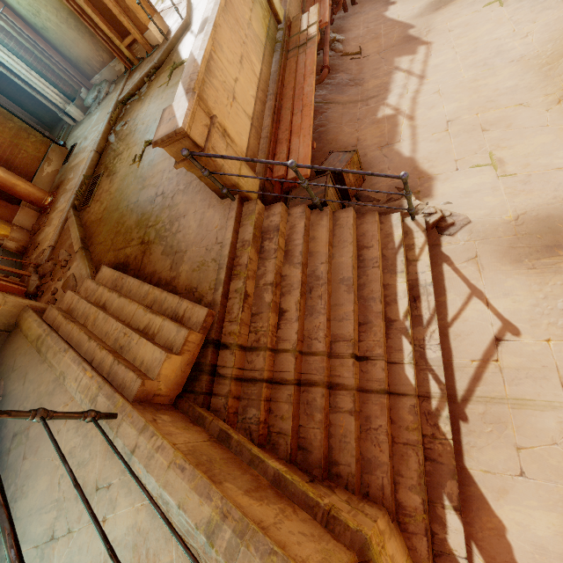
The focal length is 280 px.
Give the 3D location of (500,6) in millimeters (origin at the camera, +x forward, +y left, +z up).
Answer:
(6562, -5117, 6409)

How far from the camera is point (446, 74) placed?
610 cm

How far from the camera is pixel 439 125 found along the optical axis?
529cm

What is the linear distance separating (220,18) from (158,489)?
5.85 meters

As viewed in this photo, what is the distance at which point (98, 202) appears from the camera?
6598 millimetres

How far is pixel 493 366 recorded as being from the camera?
125 inches

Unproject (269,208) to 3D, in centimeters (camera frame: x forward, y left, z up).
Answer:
(414, 17, 107)

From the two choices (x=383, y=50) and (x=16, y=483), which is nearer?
(x=16, y=483)

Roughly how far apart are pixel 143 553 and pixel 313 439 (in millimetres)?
1680

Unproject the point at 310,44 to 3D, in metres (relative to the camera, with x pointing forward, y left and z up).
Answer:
(5.63, -0.57, 4.74)

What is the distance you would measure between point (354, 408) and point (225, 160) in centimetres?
344

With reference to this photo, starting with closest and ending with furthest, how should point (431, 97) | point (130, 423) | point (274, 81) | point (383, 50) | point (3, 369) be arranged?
point (130, 423) → point (3, 369) → point (274, 81) → point (431, 97) → point (383, 50)

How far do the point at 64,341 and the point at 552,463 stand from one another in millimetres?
5508

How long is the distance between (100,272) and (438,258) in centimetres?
549

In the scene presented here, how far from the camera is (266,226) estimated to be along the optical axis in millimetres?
4047

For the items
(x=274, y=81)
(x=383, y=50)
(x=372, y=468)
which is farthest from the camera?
(x=383, y=50)

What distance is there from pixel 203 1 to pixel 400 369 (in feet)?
37.3

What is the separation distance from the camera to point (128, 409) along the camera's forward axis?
255 centimetres

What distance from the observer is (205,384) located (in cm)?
311

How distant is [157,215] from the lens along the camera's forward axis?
501 centimetres

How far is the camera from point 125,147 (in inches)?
280

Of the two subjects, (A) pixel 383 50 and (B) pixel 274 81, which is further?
(A) pixel 383 50
